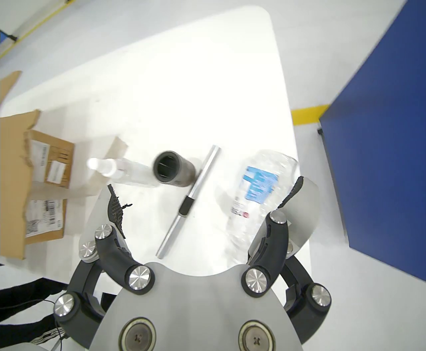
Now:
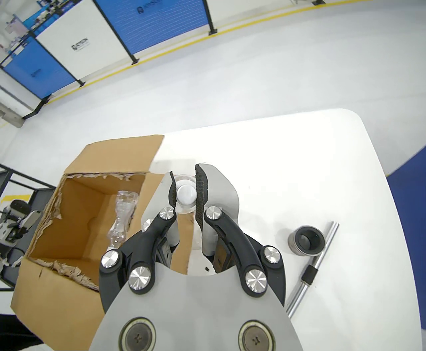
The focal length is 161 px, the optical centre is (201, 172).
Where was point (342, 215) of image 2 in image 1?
[228, 139]
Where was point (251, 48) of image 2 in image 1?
out of view
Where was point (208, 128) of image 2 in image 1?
[97, 59]
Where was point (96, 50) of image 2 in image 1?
out of view
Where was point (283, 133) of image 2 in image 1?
[176, 50]
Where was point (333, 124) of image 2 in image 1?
[234, 29]
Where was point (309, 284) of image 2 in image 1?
[184, 216]
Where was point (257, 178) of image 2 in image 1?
[144, 110]
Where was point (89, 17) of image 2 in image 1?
out of view
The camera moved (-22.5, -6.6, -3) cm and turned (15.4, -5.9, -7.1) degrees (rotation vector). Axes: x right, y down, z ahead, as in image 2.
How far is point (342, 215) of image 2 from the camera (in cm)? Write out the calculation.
Match in image 1: (228, 139)
Lens distortion: too large to triangulate
Depth ≈ 31.8 cm
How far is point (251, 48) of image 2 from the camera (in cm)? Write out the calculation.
Match in image 1: out of view, so can't triangulate
Depth ≈ 172.6 cm
